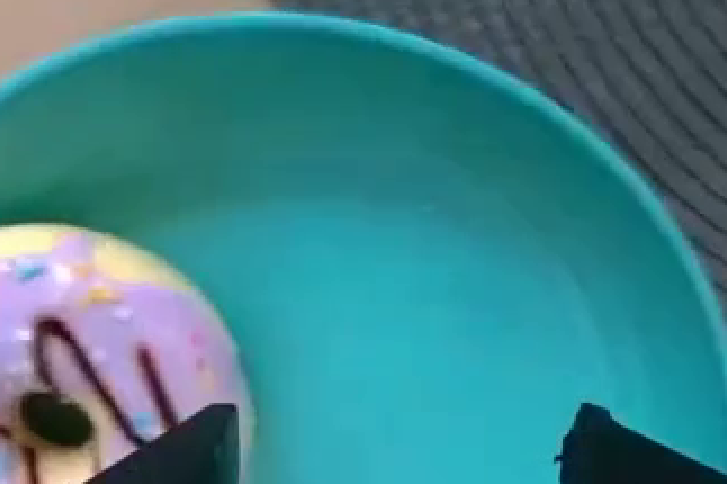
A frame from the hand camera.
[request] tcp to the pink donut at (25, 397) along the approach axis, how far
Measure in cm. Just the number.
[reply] 2.4
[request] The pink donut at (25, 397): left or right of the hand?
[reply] left
